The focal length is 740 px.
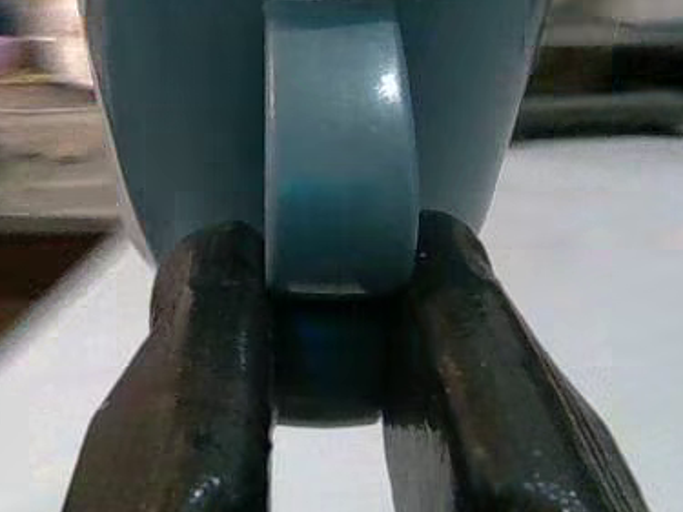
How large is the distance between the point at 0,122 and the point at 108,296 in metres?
0.488

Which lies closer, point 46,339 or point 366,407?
point 366,407

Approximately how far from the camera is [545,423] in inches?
2.54

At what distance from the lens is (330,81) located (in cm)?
7.8

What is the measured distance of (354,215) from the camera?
7.4 centimetres

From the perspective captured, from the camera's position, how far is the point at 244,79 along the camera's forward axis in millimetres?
90

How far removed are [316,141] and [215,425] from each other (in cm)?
3.0

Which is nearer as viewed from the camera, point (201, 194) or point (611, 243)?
point (201, 194)

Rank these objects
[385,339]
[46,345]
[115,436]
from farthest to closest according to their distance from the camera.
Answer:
[46,345] → [385,339] → [115,436]

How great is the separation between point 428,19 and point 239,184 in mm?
33

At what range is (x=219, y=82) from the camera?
0.299 feet

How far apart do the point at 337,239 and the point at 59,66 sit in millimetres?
893

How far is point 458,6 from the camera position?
0.298ft

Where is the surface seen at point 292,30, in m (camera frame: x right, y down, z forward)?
(-0.006, -0.025, 0.081)

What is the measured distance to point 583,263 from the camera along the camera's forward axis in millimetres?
458

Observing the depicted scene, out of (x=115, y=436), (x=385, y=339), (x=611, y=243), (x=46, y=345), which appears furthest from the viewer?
(x=611, y=243)

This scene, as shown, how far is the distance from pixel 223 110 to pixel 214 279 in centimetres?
2.7

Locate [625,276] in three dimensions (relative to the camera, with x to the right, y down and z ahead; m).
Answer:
(0.162, 0.010, 0.444)

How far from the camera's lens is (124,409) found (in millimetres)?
64

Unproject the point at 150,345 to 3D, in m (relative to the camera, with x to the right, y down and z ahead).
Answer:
(-0.019, 0.009, 0.072)

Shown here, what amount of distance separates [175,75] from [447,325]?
4.8 centimetres

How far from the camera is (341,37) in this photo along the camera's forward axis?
0.265 ft
